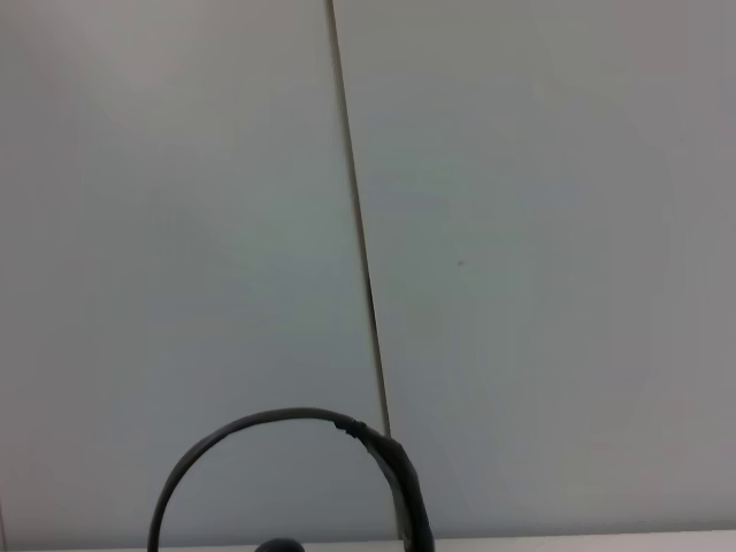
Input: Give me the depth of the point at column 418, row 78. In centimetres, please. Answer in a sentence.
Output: The point at column 418, row 78 has a depth from the camera of 53.0 centimeters.
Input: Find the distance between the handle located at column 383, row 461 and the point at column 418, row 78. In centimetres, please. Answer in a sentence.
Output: As the crow flies, the handle located at column 383, row 461 to the point at column 418, row 78 is 29.9 centimeters.
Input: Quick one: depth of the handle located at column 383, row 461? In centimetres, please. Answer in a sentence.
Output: In camera coordinates, the handle located at column 383, row 461 has a depth of 55.3 centimeters.
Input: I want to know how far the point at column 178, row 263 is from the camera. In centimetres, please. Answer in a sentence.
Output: The point at column 178, row 263 sits 59.9 centimeters from the camera.
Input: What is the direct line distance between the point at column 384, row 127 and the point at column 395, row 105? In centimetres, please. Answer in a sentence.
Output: The actual distance between the point at column 384, row 127 and the point at column 395, row 105 is close to 1.8 centimeters.
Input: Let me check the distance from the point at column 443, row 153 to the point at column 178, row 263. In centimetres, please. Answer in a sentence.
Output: The vector from the point at column 443, row 153 to the point at column 178, row 263 has a length of 24.6 centimeters.
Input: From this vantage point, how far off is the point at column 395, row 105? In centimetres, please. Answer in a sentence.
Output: The distance between the camera and the point at column 395, row 105 comes out to 53.7 centimeters.
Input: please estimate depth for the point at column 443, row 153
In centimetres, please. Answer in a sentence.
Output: The range from the camera to the point at column 443, row 153 is 52.8 centimeters.
